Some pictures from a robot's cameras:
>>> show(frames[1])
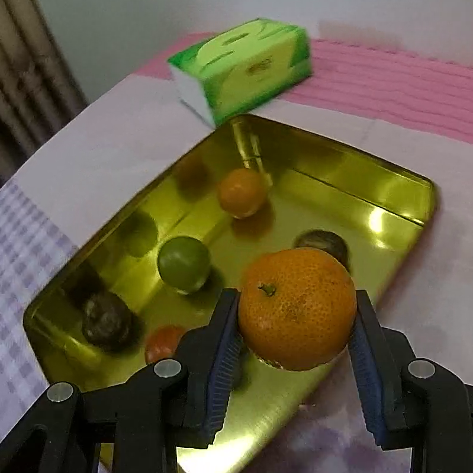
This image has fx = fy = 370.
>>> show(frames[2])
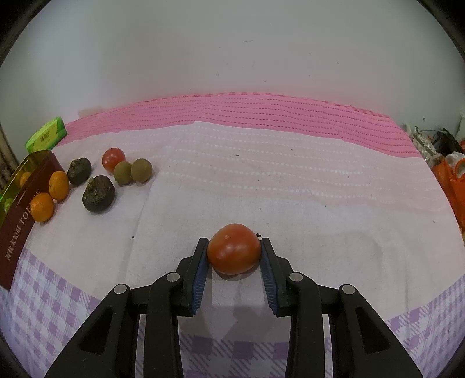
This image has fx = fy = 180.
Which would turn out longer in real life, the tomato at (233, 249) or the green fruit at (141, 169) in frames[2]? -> tomato
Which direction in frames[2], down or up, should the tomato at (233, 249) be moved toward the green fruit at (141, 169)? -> up
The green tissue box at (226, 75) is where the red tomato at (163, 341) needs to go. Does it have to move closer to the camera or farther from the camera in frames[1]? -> farther
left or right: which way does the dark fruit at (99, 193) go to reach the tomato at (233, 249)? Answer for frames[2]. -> right
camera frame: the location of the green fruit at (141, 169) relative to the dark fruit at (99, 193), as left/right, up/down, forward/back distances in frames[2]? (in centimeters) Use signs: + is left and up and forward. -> -3.9, 2.3, 2.2
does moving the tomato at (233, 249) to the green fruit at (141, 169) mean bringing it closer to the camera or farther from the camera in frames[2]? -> farther
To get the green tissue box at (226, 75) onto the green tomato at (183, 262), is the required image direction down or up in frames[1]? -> down
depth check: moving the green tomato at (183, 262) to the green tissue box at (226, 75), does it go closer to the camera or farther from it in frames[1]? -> farther
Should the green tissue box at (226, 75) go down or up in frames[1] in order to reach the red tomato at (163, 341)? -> down
